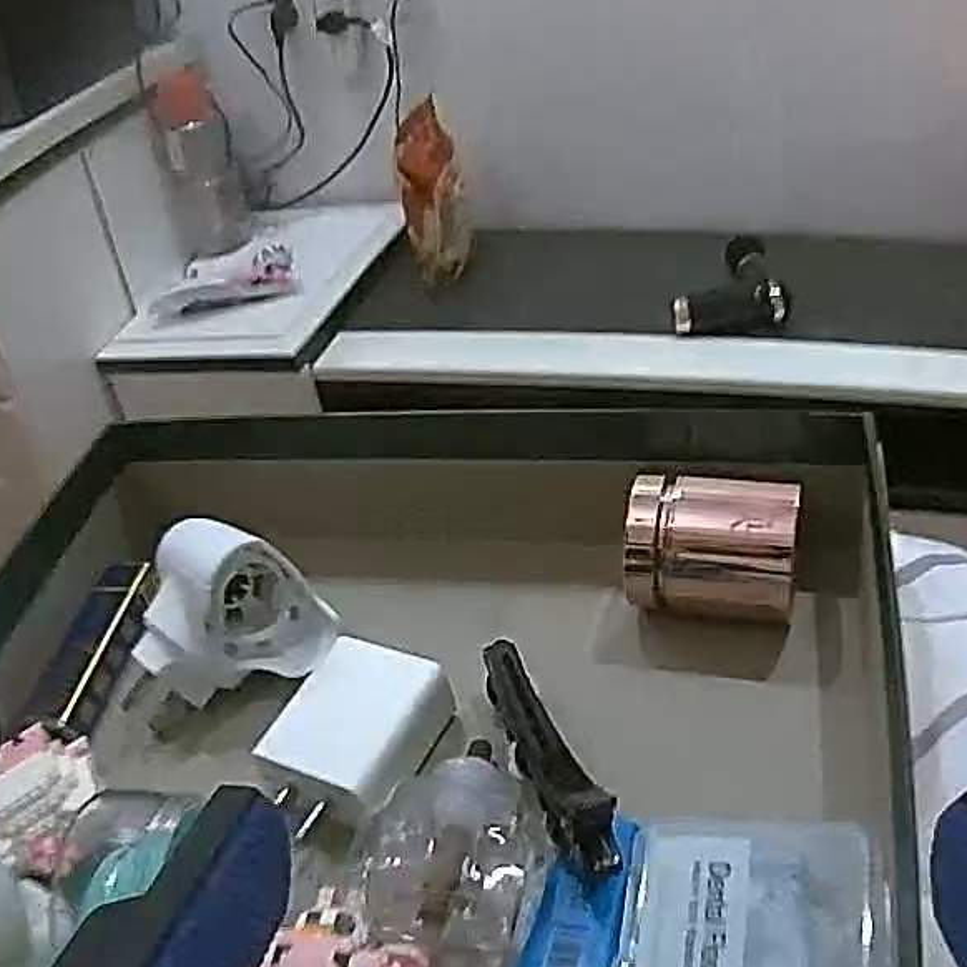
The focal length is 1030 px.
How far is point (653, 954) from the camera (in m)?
0.208
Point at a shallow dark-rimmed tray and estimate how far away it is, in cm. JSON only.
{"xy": [891, 733], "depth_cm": 23.5}
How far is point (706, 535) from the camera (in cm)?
30.2
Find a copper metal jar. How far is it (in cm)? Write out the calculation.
Location: (711, 545)
Edge pixels: (623, 541), (797, 556)
Span in the image = sqrt((797 - 623)^2 + (556 - 541)^2) = 175 px
True span: about 5.1 cm
Distance from the camera = focal length * true span / span in the image = 1030 * 5.1 / 175 = 30.0 cm
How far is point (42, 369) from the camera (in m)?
1.052
